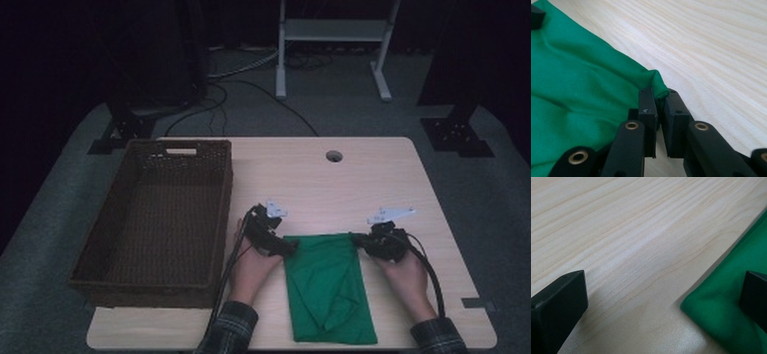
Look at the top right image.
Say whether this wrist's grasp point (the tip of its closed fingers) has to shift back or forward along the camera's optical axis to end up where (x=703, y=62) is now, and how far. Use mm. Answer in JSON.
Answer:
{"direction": "forward", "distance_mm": 27}

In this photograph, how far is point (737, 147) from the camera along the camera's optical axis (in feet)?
0.358

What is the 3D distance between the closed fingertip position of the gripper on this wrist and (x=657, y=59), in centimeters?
4.2

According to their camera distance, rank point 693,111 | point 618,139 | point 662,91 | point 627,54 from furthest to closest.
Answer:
point 627,54, point 693,111, point 662,91, point 618,139

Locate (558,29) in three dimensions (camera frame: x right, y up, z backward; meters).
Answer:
(-0.085, 0.055, -0.144)

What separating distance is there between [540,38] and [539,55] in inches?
0.97

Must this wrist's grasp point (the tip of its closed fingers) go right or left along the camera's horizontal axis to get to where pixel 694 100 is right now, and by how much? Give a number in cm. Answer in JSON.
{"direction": "right", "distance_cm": 3.2}

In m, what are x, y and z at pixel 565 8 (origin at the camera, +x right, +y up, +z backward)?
(-0.092, 0.088, -0.170)

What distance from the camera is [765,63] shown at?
0.460ft

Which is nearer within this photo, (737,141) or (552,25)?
(737,141)

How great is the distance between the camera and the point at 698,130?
0.219 ft

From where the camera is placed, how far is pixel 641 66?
0.398 feet

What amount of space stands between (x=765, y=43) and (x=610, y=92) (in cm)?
14.6

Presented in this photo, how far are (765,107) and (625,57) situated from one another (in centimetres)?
11.1

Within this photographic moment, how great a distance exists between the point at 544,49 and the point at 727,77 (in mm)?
153

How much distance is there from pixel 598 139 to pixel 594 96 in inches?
1.09

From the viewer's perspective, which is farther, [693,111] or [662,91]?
[693,111]

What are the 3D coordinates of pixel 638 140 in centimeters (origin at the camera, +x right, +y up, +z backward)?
(-0.4, -1.9, -6.0)

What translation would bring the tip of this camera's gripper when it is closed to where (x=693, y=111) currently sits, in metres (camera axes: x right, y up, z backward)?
(0.030, -0.011, -0.007)

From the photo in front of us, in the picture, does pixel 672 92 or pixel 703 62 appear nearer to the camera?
pixel 672 92

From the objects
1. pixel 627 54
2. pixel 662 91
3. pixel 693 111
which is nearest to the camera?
pixel 662 91

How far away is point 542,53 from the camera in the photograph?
0.127 metres

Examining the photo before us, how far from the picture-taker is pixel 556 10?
0.161m

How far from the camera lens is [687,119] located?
73mm

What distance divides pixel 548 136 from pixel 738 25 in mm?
184

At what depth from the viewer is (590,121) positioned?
93mm

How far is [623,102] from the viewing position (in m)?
0.101
